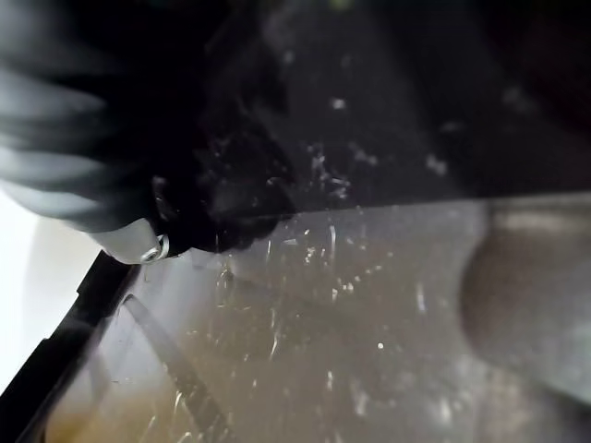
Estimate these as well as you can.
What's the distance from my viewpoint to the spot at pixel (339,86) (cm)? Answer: Looks like 5.7 centimeters.
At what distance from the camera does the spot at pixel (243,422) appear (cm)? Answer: That's 6.8 centimeters.
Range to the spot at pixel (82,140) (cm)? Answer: Depth: 6.3 centimeters.
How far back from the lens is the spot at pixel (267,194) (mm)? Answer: Its depth is about 82 millimeters.
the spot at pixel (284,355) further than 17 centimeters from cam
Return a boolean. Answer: false
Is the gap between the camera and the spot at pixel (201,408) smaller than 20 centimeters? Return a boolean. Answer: true
